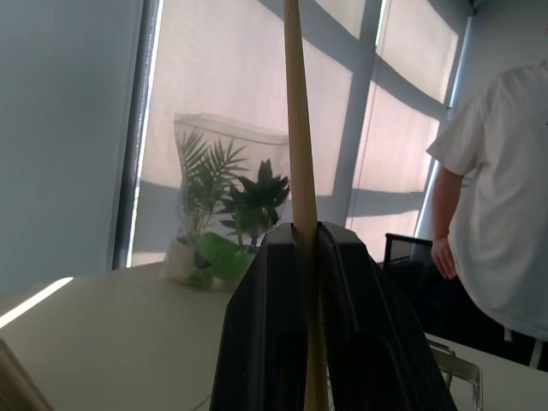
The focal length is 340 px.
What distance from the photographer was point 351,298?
0.210 ft

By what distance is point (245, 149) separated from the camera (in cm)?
57.9

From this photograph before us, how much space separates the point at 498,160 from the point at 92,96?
102.3 cm

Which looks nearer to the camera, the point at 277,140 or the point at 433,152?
the point at 277,140

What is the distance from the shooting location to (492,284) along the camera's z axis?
34.95 inches

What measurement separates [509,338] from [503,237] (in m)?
0.293

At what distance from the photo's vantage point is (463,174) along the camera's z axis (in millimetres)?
953

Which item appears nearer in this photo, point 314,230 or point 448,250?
point 314,230

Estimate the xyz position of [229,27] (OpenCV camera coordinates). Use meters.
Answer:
(-0.138, -0.560, 1.040)

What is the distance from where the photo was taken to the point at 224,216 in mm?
612

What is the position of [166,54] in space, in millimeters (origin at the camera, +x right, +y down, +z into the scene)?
(-292, -422, 918)

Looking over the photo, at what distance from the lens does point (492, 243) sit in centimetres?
87.5

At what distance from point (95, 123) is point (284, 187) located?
1.756 ft

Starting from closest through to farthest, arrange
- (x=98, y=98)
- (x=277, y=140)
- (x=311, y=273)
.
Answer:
(x=311, y=273) → (x=277, y=140) → (x=98, y=98)

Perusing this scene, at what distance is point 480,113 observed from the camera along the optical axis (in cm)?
89.1

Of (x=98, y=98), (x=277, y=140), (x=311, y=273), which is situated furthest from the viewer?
(x=98, y=98)

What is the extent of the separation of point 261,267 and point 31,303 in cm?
53.6

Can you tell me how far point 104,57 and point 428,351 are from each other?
95.5 centimetres

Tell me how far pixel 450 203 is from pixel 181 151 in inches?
30.78

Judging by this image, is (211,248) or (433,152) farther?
(433,152)

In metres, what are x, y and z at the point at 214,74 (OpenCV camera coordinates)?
(-0.183, -0.416, 1.041)

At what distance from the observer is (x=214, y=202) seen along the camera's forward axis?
0.606 metres

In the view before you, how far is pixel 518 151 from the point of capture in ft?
2.757
